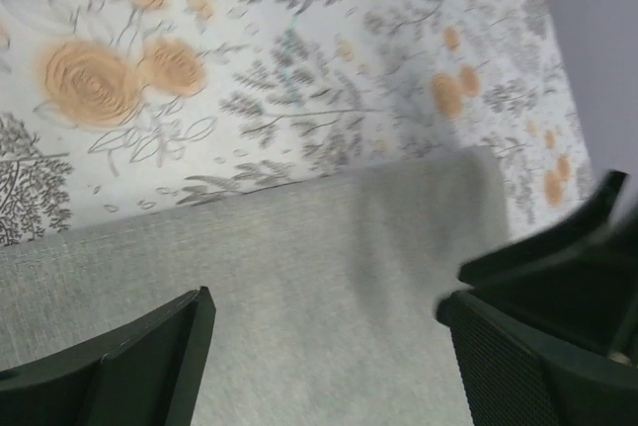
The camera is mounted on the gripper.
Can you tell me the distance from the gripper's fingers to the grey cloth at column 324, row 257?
Approximately 10.7 cm
